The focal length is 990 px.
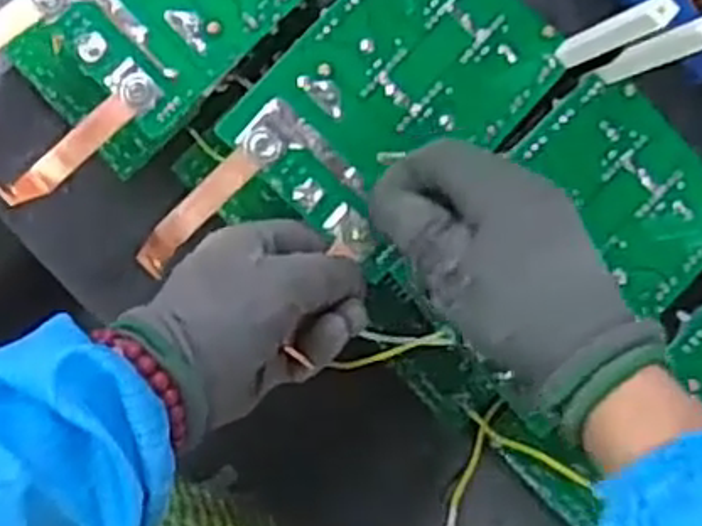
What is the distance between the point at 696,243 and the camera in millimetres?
559

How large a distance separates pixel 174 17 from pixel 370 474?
0.316 metres

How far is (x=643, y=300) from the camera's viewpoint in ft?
1.807

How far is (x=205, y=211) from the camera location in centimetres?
49.7

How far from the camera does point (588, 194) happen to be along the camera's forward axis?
1.784 ft

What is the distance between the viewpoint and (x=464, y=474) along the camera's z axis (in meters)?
0.648

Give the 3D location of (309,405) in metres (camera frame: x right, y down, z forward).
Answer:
(-0.029, 0.088, 0.644)

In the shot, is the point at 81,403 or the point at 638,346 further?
the point at 638,346

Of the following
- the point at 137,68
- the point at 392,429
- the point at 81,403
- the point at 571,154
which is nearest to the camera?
the point at 81,403

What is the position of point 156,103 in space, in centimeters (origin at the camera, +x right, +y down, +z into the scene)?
(-9.6, -7.9, 47.8)

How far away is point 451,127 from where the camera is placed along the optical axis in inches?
20.66

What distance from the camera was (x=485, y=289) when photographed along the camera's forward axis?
435 millimetres

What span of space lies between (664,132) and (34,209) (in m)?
0.357

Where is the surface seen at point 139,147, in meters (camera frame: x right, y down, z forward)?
(-0.124, -0.067, 0.566)

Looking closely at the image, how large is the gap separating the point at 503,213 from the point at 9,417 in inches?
8.87

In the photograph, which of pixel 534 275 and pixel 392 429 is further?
pixel 392 429

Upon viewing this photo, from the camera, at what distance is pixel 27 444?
365 mm

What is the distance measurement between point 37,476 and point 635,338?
0.789ft

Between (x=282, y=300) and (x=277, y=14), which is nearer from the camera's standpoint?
(x=282, y=300)

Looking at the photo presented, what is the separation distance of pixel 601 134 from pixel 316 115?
150 mm

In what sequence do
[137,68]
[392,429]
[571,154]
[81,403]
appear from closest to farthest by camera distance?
1. [81,403]
2. [137,68]
3. [571,154]
4. [392,429]

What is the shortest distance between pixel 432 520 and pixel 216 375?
0.264 meters

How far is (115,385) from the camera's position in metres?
0.374
